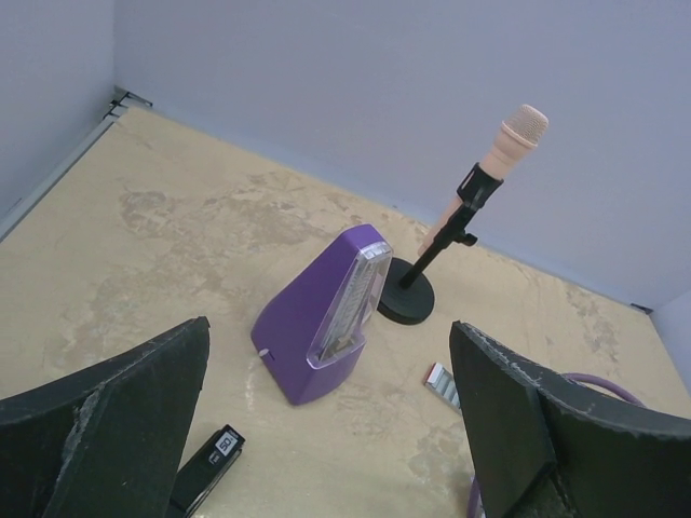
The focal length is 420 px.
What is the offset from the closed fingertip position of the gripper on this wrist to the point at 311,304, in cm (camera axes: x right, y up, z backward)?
(-3.1, -1.6, -25.1)

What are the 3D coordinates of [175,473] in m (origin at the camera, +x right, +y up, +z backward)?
(-0.051, -0.061, -0.120)

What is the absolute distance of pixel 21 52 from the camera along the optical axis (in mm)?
428

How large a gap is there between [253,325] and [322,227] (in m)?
0.217

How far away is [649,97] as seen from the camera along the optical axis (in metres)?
0.622

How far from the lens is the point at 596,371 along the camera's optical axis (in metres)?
0.719

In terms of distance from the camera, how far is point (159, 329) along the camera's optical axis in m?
0.446

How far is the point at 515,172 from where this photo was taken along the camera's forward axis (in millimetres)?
731

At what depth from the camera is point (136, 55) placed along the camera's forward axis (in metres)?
0.633

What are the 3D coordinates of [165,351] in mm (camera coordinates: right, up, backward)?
(-50, -24, -112)

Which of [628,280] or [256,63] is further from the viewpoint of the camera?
[628,280]

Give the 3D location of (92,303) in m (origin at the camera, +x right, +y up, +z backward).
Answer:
(-0.270, -0.043, -0.433)

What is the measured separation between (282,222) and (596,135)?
52.1 centimetres

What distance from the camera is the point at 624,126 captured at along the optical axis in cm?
65.8

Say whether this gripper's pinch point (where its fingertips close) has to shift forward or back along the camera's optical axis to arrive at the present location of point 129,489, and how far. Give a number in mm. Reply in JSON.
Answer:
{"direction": "back", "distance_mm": 54}

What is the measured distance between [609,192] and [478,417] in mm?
779

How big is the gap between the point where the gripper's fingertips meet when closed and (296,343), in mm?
286

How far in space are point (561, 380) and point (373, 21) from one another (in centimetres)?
60.1

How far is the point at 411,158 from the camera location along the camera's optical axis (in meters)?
0.724

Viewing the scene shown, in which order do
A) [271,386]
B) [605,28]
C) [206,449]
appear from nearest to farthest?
1. [206,449]
2. [271,386]
3. [605,28]

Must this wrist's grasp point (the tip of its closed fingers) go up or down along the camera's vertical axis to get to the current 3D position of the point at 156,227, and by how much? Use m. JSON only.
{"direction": "up", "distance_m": 0.069}

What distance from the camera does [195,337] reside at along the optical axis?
0.438 ft

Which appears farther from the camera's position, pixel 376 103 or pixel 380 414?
pixel 376 103

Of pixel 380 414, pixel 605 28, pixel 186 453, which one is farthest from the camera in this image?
pixel 605 28

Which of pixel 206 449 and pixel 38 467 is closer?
pixel 38 467

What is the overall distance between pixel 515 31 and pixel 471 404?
0.604 meters

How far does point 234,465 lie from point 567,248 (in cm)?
74.6
